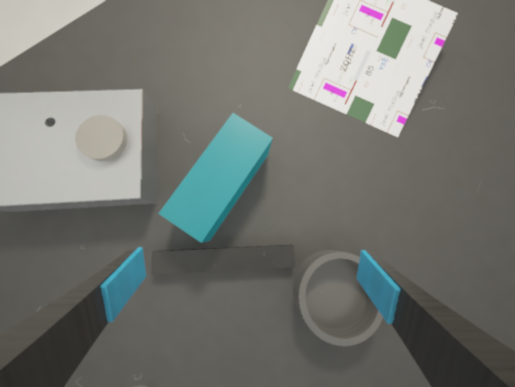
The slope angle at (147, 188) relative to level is 90°.
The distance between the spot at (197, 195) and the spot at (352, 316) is 16 centimeters.
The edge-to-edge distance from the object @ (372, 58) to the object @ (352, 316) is 12 centimeters.
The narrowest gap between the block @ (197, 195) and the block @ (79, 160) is 2 centimeters.
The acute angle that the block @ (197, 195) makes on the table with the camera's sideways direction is 57°.
